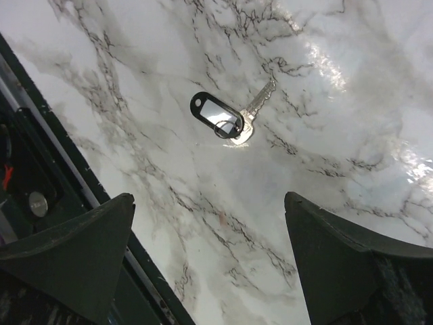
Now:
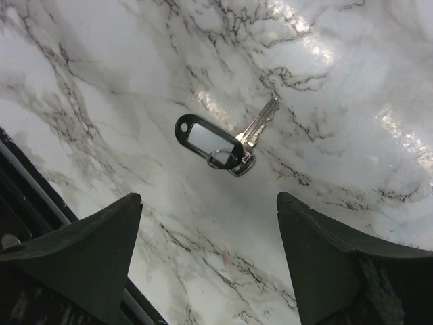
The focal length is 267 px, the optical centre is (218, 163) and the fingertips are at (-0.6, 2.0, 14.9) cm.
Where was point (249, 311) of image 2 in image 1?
[238, 268]
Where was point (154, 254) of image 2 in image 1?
[161, 214]
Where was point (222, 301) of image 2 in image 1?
[215, 259]
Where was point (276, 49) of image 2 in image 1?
[276, 43]
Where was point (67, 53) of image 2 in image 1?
[109, 38]
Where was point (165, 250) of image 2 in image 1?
[171, 211]
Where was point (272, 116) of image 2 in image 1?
[269, 95]
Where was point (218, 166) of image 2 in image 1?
[223, 135]
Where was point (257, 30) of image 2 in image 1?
[262, 28]
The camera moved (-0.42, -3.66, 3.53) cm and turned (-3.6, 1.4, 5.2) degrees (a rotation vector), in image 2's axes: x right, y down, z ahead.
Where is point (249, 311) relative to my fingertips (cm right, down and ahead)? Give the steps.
In image 1: (238, 268)
Lens distortion: small
With the camera's turn undone = (238, 268) rotated by (3.6, -1.4, -5.2) degrees = (240, 247)
Parallax in y = 247 − 311 = -64 px
Pixels from centre = 247 − 163 = 84 px
Depth = (focal length × move down − pixels from centre × move ahead) ÷ parallax = (267 × (-3.66) − 84 × 3.53) ÷ (-64) = (-977.22 − 296.52) ÷ (-64) = -1273.74 ÷ (-64) = 19.9 cm
Right of the camera = (x − centre x) × depth ÷ focal length = (249 − 218) × 19.9 ÷ 267 = 2.3 cm
Down from the camera = (y − centre y) × depth ÷ focal length = (311 − 163) × 19.9 ÷ 267 = 11.0 cm
From the fingertips = (right, down, depth) − fingertips = (2.3, 11.0, 19.9) − (-0.6, 2.0, 14.9) = (2.9, 9.0, 5.0) cm
Would the fingertips close on that exact spot? no
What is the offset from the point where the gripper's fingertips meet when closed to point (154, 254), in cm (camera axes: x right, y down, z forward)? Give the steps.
In image 1: (161, 214)
Lens distortion: small
With the camera's turn undone = (161, 214) rotated by (3.6, -1.4, -5.2) degrees = (159, 202)
Parallax in y = 202 − 254 = -52 px
Pixels from centre = 202 − 163 = 39 px
Depth = (focal length × move down − pixels from centre × move ahead) ÷ parallax = (267 × (-3.66) − 39 × 3.53) ÷ (-52) = (-977.22 − 137.67) ÷ (-52) = -1114.89 ÷ (-52) = 21.4 cm
Right of the camera = (x − centre x) × depth ÷ focal length = (154 − 218) × 21.4 ÷ 267 = -5.1 cm
Down from the camera = (y − centre y) × depth ÷ focal length = (254 − 163) × 21.4 ÷ 267 = 7.3 cm
From the fingertips = (right, down, depth) − fingertips = (-5.1, 7.3, 21.4) − (-0.6, 2.0, 14.9) = (-4.5, 5.3, 6.5) cm
Would the fingertips close on that exact spot? no
